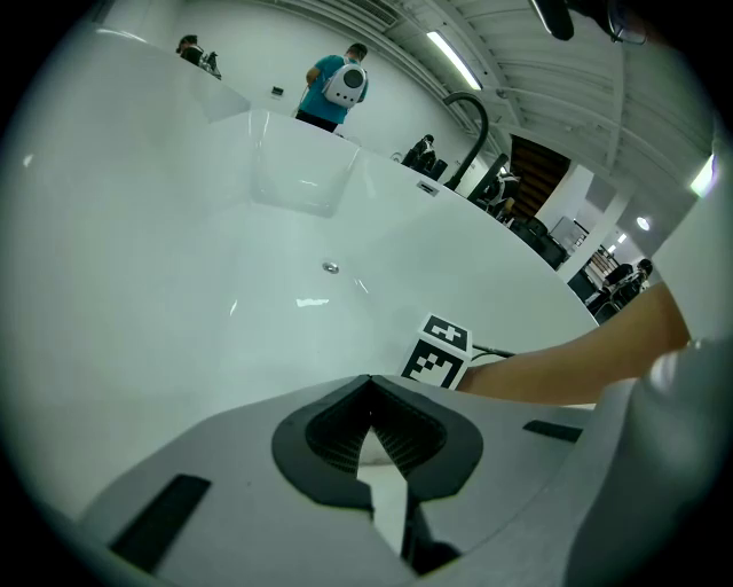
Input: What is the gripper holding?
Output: Nothing, it seems
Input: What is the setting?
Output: A glossy white tub or basin in a large indoor room with people in the background.
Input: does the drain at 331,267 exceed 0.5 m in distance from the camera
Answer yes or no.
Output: Yes
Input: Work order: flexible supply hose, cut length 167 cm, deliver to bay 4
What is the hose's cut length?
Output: 167 cm
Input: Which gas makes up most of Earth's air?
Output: Nitrogen
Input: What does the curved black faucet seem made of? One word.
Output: Metal
